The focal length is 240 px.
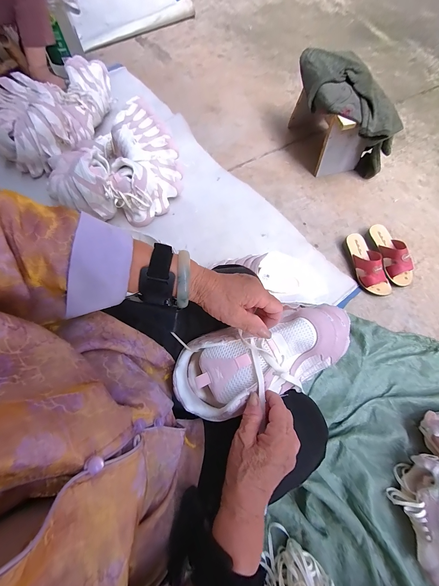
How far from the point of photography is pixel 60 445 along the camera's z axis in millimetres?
151

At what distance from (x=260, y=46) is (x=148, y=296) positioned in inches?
67.67

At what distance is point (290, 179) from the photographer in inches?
38.07

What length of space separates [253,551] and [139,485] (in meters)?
0.13

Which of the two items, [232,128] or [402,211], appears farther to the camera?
[232,128]

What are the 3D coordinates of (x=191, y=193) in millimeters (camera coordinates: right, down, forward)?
(-107, -386, 940)

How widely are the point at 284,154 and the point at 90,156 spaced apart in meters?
0.74

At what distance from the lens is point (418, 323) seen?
78.1 centimetres

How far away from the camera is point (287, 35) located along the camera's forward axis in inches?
53.05

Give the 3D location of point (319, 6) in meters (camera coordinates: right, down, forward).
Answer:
(0.588, -1.692, 1.427)

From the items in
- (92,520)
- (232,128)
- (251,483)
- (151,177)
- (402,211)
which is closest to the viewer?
(92,520)

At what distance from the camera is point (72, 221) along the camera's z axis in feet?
0.76

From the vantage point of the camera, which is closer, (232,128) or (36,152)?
(36,152)

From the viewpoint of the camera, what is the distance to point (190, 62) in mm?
1238

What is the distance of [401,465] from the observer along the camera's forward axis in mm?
665

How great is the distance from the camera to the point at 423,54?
1256 millimetres

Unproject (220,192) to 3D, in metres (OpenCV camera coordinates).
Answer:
(0.002, -0.394, 0.951)

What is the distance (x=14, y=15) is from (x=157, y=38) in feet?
2.13

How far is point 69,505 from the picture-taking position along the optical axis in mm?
154

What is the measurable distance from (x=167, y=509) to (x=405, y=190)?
1.25 m

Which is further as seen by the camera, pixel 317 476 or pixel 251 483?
pixel 317 476

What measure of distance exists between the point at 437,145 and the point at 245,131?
2.784 feet

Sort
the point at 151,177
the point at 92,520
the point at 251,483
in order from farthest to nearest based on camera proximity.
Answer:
the point at 151,177 > the point at 251,483 > the point at 92,520
